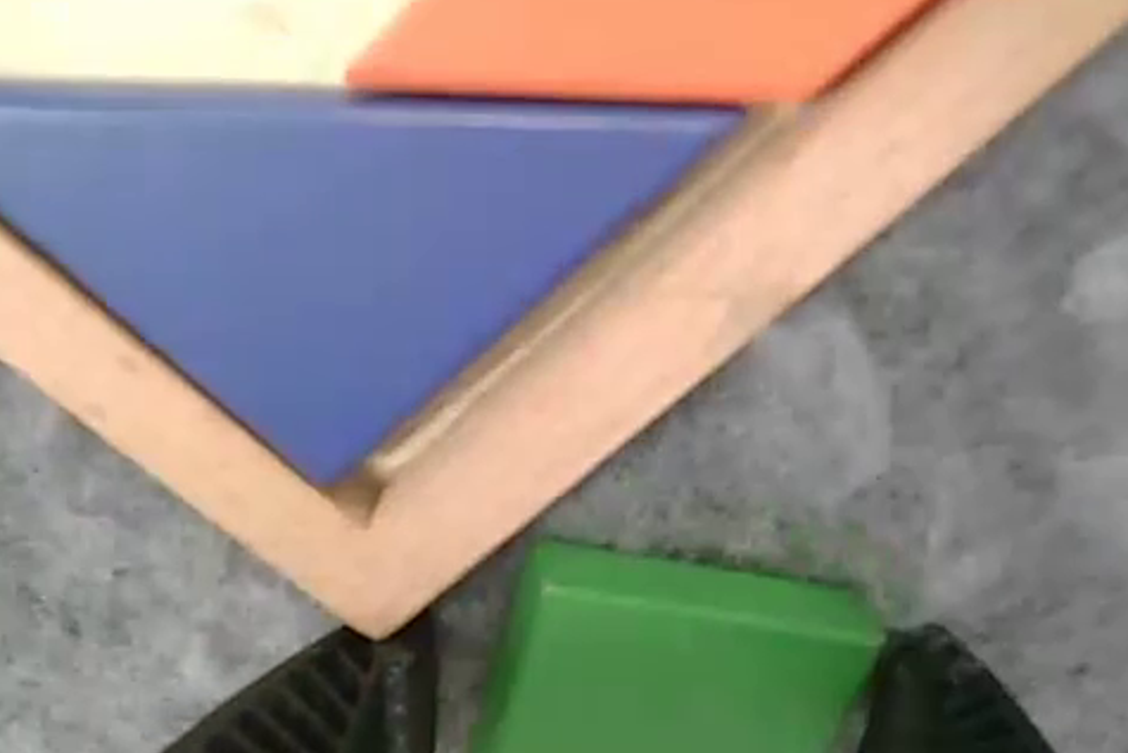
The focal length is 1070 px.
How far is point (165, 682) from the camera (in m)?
0.12
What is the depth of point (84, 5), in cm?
8.6
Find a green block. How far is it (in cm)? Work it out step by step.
Location: (668, 697)
Opposite edges: (487, 687), (832, 743)
Apparent span = √((832 − 487)² + (743 − 687)²) = 350 px
Actual span ≈ 3.6 cm
Distance from the camera = focal length × actual span ÷ apparent span = 1070 × 3.6 ÷ 350 = 11.0 cm
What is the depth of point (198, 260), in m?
0.09
